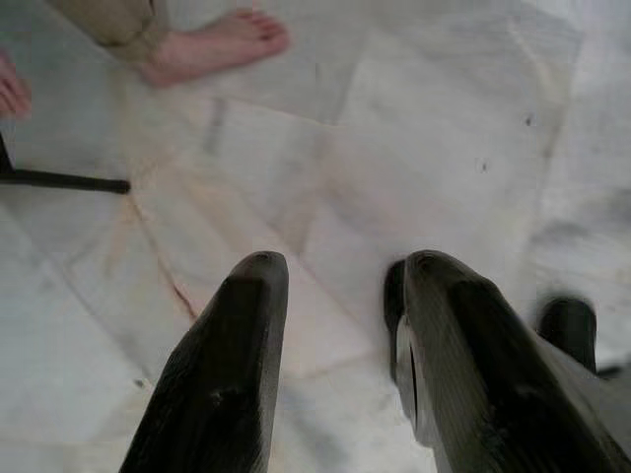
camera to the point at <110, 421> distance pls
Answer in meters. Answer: around 0.66 m
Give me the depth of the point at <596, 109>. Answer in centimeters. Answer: around 63 cm
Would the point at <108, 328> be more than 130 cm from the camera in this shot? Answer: nope
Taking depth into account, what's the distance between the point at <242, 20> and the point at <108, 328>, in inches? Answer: around 22 in
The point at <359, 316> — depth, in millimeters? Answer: around 632 mm
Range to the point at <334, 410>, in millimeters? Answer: around 628 mm
